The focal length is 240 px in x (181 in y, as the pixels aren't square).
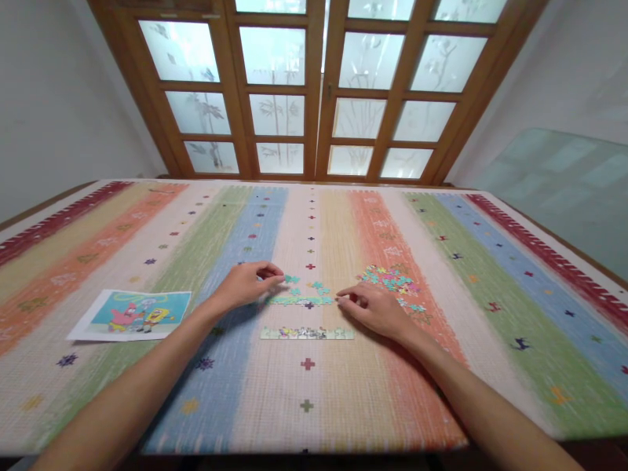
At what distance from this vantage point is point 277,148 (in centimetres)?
213.5

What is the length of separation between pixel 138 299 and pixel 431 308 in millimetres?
535

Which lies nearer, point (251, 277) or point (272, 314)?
point (251, 277)

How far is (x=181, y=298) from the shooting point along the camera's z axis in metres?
0.442

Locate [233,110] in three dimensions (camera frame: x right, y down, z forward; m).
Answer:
(-0.612, -1.248, 1.869)

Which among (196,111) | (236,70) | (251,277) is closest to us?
(251,277)

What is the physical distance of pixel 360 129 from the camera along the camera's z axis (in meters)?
2.068

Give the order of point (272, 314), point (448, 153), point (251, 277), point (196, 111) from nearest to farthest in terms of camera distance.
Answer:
point (251, 277) → point (272, 314) → point (196, 111) → point (448, 153)

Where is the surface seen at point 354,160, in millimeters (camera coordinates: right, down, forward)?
(376, -913, 2281)

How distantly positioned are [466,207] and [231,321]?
2.693 feet

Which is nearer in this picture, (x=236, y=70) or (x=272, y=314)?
(x=272, y=314)

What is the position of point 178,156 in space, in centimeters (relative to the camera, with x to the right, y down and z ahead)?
(-118.9, -91.2, 214.5)

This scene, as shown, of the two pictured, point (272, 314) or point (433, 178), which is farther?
point (433, 178)

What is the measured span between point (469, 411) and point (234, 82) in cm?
232.7

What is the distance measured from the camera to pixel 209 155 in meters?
2.157

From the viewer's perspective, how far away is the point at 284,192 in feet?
2.780

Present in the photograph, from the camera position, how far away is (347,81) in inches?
68.26

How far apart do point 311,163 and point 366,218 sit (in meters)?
1.790

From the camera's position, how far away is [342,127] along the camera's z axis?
2.026m

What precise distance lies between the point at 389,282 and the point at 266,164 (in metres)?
2.092

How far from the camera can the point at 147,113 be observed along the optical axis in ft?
6.059

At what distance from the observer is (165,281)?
472 mm

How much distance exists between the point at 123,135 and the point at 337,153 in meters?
1.709
